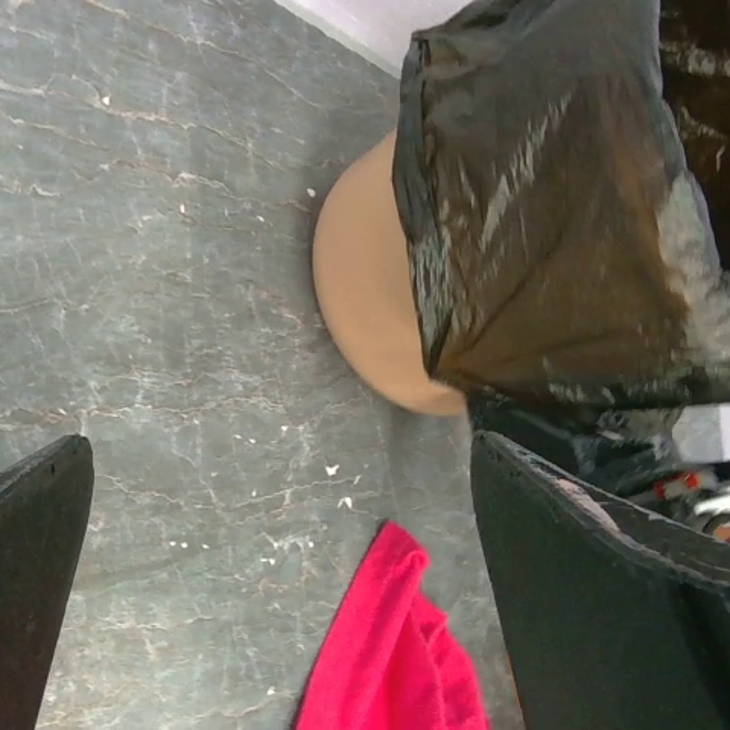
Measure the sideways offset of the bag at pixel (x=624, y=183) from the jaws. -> 13.6 centimeters right.
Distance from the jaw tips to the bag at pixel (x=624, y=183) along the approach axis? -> 13.9 centimeters.
